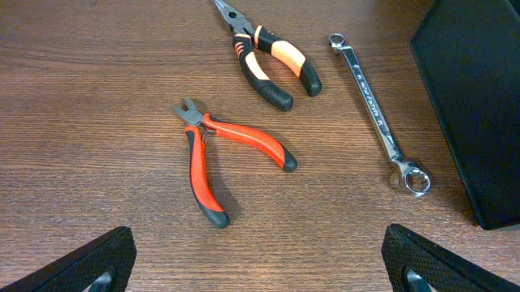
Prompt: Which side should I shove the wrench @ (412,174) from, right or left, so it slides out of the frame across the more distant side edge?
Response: right

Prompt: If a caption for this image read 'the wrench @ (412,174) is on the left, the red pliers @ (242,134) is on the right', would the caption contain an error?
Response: yes

